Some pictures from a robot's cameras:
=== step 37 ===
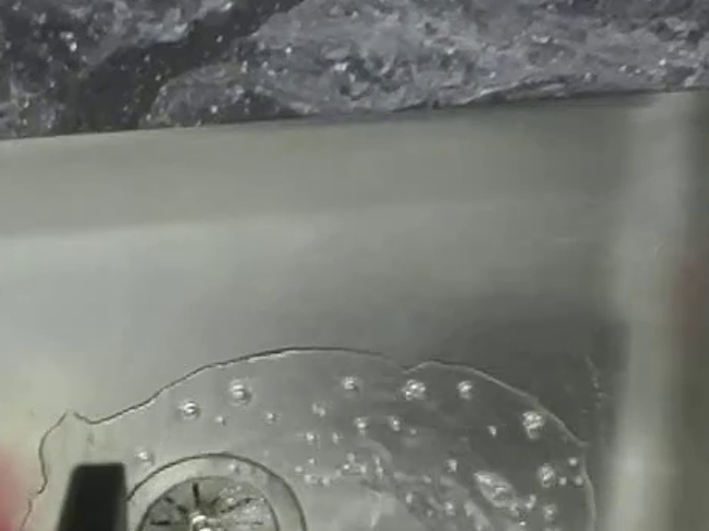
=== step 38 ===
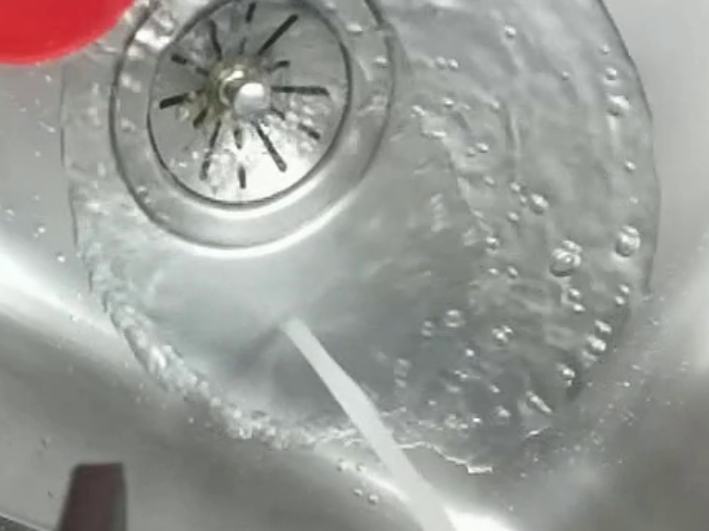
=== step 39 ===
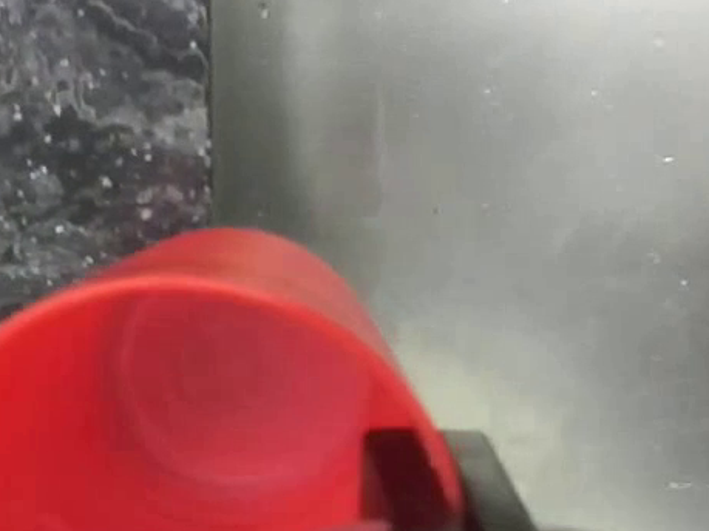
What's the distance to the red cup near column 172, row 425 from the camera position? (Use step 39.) About 0.230m
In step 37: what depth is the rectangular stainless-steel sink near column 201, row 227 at About 0.569m
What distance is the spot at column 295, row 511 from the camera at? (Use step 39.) About 0.222m
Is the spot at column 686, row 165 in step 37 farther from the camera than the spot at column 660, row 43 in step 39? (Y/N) Y
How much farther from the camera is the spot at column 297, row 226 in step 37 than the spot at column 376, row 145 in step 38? 0.129m
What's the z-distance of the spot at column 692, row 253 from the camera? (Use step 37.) About 0.621m
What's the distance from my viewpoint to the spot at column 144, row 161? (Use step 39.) About 0.245m
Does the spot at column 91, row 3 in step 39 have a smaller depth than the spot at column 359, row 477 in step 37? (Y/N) Y
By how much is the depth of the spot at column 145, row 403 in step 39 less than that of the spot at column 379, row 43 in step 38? 0.207m
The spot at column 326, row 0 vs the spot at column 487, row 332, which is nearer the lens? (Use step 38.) The spot at column 326, row 0
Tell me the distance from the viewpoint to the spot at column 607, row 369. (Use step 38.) About 0.557m
